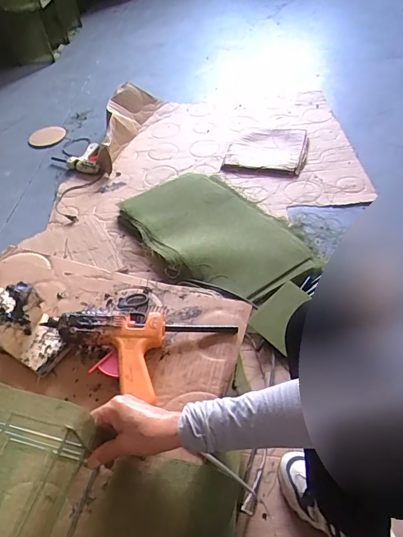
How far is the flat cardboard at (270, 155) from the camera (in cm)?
155.2
